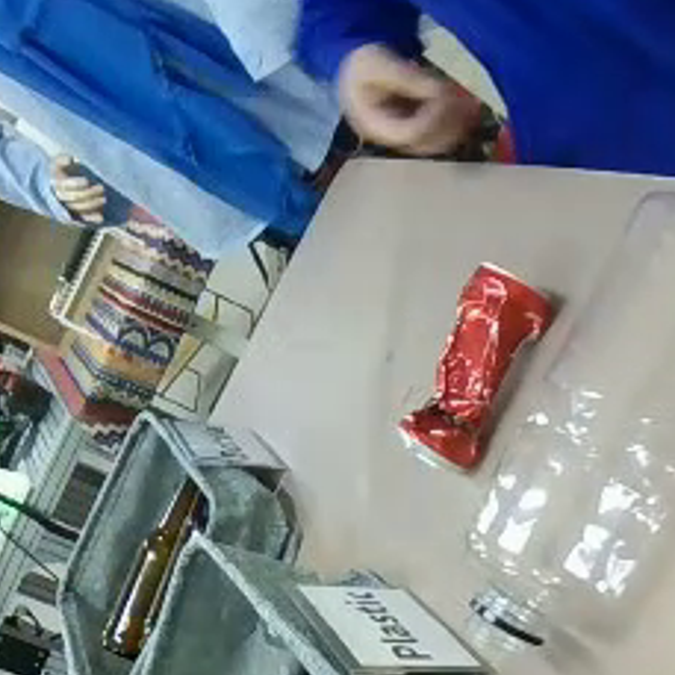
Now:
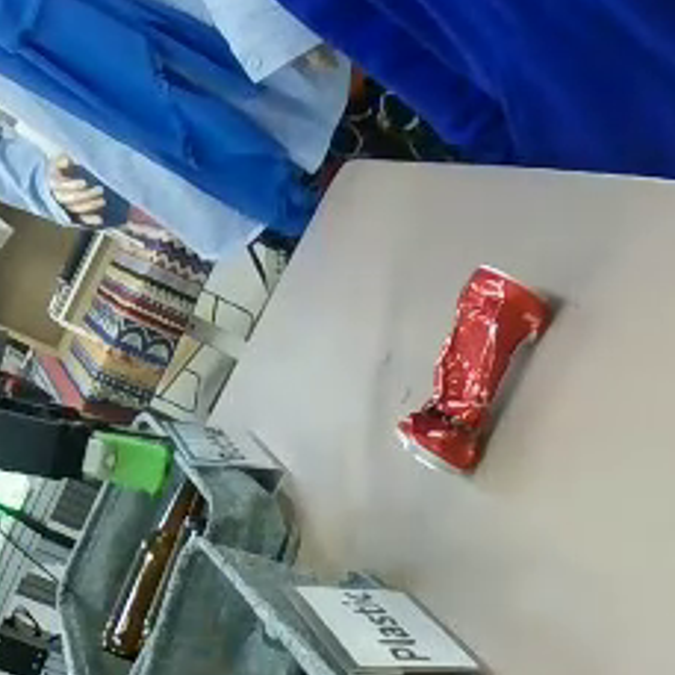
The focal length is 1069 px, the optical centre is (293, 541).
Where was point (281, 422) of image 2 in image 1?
[283, 421]
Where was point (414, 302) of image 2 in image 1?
[415, 300]
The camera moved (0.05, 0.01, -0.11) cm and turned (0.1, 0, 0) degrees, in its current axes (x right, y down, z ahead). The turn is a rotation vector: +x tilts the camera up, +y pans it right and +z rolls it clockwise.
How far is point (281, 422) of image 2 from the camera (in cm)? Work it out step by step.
Same point in image 1: (283, 421)
Lens distortion: small
Corrected for the turn = (283, 421) rotated by (-0.1, 0, 0) degrees = (283, 423)
Shift in x = 283 - 281 = 2 px, too small to triangulate
Estimated depth: about 93.5 cm
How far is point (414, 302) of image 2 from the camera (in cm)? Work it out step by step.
Same point in image 1: (415, 300)
Lens distortion: small
Corrected for the turn = (415, 300) rotated by (-0.1, 0, 0) degrees = (415, 302)
Shift in x = 415 - 414 = 1 px, too small to triangulate
Estimated depth: about 79.3 cm
